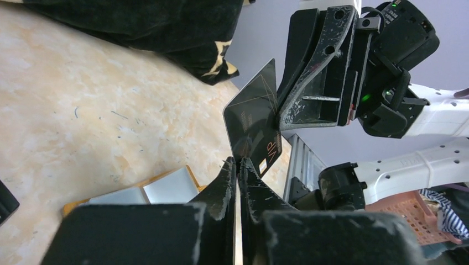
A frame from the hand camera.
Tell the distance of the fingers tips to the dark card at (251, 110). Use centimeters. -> 3
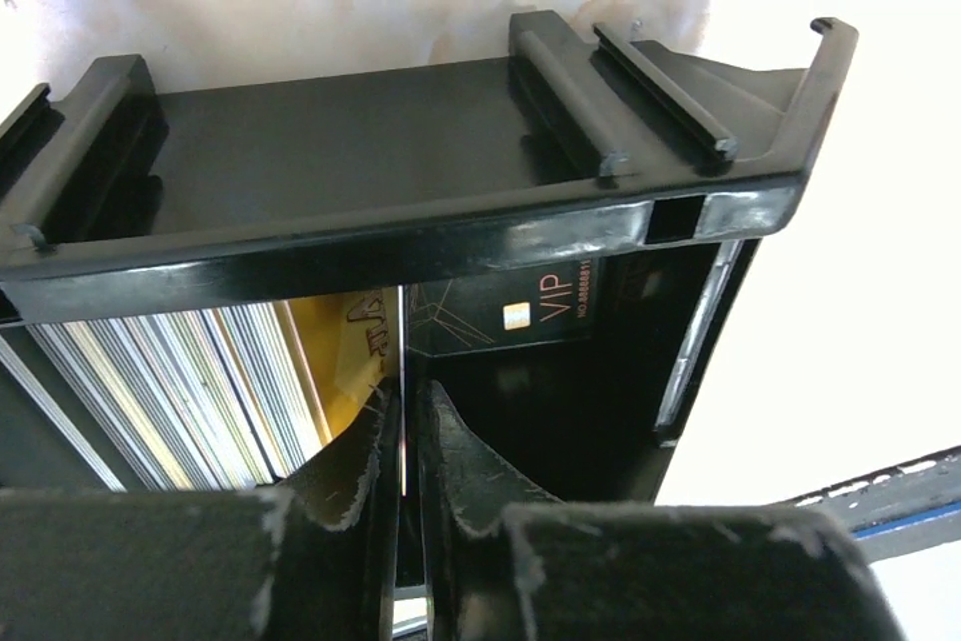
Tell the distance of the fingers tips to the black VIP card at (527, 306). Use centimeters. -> 6
